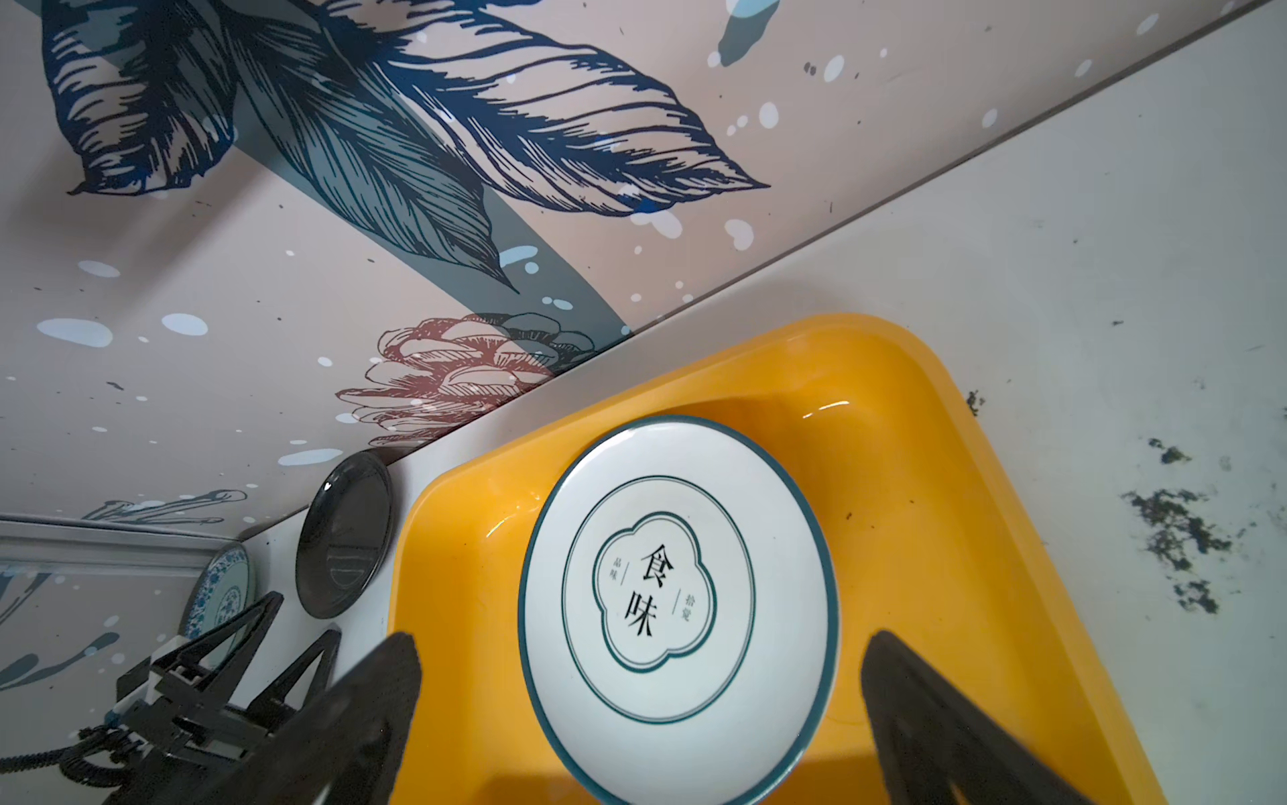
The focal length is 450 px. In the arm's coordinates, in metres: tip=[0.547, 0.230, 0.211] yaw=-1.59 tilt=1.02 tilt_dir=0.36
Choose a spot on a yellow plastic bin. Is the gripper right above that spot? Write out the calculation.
Yellow plastic bin: pixel (842, 395)
Spot straight below the gripper: (803, 636)
Gap right in the image ≈ 0.036 m
Gap up in the image ≈ 0.118 m
Image right, in the arm's axes = (cos(yaw), sin(yaw)) = (cos(-1.59), sin(-1.59)) = (-0.019, -1.000)
Image up, in the arm's axes = (-sin(yaw), cos(yaw)) = (1.000, -0.019)
Move = gap right × image right + gap up × image up = 0.036 × (-0.019, -1.000) + 0.118 × (1.000, -0.019) = (0.117, -0.038) m
Goal = tip + move = (0.547, 0.230) + (0.117, -0.038) = (0.664, 0.192) m
Length of the move = √(0.117² + (-0.038)²) = 0.123 m
Lined up (within 0.02 m)? 0.123 ≥ 0.02, so no
